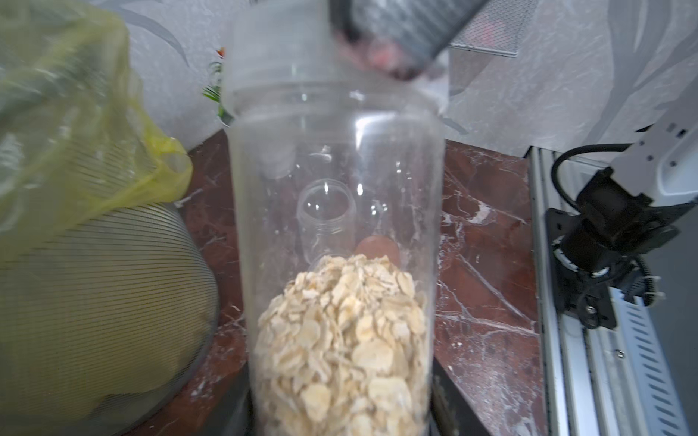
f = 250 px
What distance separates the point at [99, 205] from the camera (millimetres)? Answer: 144 millimetres
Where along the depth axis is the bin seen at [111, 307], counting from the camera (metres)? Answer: 0.177 metres
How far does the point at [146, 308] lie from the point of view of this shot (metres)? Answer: 0.205 metres
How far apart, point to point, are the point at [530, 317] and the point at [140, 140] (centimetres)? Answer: 47.7 centimetres
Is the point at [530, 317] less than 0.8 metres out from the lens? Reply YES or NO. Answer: YES
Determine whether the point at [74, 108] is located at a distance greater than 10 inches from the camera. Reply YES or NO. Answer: NO
